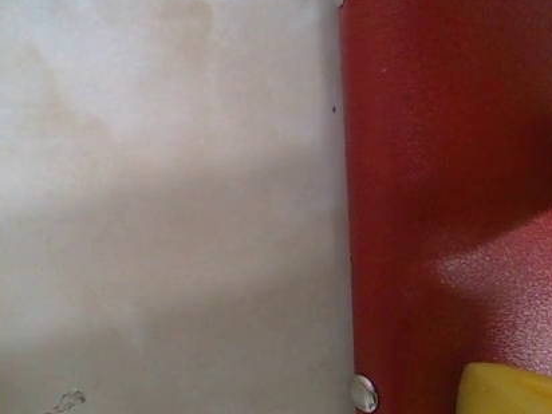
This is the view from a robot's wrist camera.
<question>to reach the small red leather folding wallet seen at <497, 8> the gripper should move how much each direction in its frame
(Unit: m)</question>
<answer>right by 0.045, up by 0.061, forward by 0.022</answer>
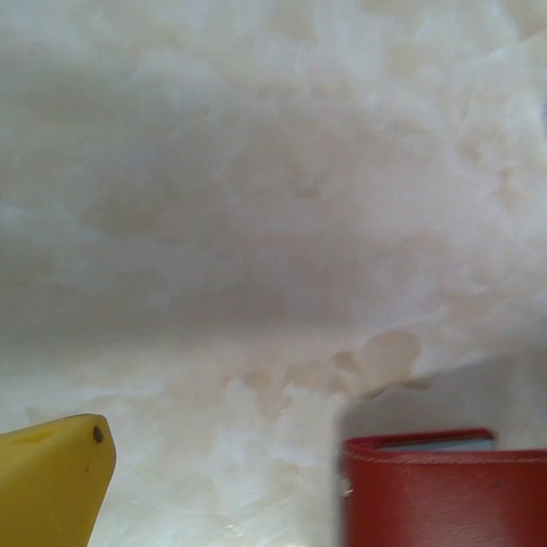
<question>to reach the small red leather folding wallet seen at <437, 489> the gripper should move how much each direction in its frame
(Unit: m)</question>
<answer>right by 0.035, down by 0.059, forward by 0.035</answer>
